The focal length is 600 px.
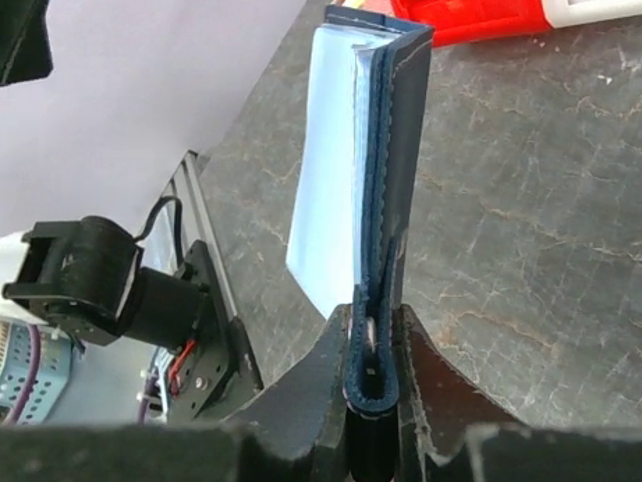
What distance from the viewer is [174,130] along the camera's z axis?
0.779m

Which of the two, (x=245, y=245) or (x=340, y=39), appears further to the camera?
(x=245, y=245)

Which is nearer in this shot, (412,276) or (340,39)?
(340,39)

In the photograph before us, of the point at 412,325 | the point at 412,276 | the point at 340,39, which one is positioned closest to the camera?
the point at 412,325

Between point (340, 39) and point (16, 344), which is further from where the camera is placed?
point (16, 344)

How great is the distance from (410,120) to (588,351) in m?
0.167

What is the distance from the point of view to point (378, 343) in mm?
112

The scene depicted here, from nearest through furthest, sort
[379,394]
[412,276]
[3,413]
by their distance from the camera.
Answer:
[379,394]
[412,276]
[3,413]

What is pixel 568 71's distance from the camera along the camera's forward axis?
30.5 cm

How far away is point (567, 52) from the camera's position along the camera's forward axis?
0.311m

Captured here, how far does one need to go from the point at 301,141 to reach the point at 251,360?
0.198 meters

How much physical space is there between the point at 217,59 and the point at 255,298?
37.4 centimetres

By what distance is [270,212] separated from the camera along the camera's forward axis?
21.03 inches

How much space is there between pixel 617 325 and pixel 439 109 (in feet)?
0.658

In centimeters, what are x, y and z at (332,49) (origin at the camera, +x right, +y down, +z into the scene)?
(0.4, -6.5, 20.6)

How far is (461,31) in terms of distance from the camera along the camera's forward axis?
0.344m

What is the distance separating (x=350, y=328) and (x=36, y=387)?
31.74 inches

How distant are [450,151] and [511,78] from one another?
5.5 centimetres

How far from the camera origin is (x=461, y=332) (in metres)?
0.300

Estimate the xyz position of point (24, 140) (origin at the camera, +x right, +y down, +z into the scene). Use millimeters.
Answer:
(-342, -117, 736)

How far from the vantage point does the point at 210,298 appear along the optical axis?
0.540m

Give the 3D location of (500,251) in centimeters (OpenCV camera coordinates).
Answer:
(9.2, 0.5, 29.9)

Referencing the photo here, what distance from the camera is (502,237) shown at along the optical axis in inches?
11.87
